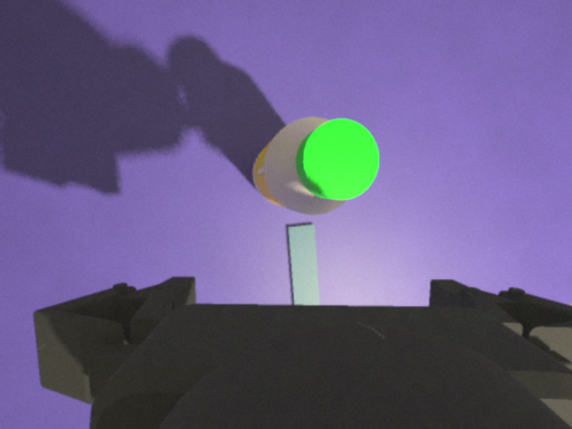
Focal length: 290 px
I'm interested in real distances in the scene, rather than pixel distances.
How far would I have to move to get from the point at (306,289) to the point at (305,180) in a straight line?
~5.5 inches
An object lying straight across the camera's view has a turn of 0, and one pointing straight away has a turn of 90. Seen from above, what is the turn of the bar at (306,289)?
~85°
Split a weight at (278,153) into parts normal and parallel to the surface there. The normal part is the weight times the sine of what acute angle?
~26°
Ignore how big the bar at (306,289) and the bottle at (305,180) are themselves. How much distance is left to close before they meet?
~0.7 inches
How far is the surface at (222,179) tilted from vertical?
~90°
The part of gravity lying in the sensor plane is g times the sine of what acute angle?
~12°
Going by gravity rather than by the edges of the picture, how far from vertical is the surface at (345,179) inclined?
~90°
